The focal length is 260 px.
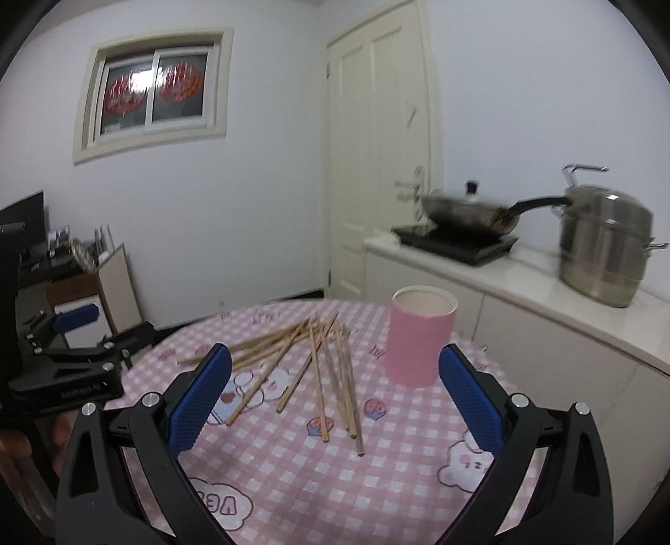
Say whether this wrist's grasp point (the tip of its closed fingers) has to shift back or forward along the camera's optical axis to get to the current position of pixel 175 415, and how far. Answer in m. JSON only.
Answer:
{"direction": "back", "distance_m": 0.067}

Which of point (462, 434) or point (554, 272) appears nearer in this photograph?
point (462, 434)

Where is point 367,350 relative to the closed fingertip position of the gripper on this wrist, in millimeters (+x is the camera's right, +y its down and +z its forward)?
(50, 80, 250)

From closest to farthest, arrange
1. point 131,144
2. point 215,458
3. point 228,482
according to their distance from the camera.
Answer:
point 228,482 → point 215,458 → point 131,144

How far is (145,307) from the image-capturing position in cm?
135.7

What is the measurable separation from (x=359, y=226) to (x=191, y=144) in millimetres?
1173

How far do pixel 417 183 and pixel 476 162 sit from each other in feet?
1.07

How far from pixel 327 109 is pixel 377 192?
77.6cm

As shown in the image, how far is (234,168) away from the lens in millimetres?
1455

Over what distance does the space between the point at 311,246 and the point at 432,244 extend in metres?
1.36

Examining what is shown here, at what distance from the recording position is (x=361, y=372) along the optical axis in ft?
1.10

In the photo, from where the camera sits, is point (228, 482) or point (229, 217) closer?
point (228, 482)

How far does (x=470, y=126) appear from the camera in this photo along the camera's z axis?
2.625ft

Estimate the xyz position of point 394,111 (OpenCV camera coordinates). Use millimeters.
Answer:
(307, -820, 1099)

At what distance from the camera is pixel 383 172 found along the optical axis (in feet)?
4.19

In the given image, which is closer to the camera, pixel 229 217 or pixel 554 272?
pixel 554 272

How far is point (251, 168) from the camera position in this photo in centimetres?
151.0

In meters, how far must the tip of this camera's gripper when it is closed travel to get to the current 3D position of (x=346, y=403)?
0.18

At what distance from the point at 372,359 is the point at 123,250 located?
57.55 inches

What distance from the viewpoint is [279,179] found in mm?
1630

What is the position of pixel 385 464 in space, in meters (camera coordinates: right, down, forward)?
(0.050, 0.185, 0.198)

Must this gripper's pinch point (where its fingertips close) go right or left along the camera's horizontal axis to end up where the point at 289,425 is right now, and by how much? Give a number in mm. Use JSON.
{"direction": "left", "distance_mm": 49}

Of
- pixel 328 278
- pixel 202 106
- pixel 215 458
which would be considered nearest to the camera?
pixel 215 458

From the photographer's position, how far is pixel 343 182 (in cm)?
158.4

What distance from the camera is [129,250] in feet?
4.01

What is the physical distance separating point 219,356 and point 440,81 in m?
1.25

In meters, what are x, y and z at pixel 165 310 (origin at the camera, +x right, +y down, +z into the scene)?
(-1.114, 0.245, 1.443)
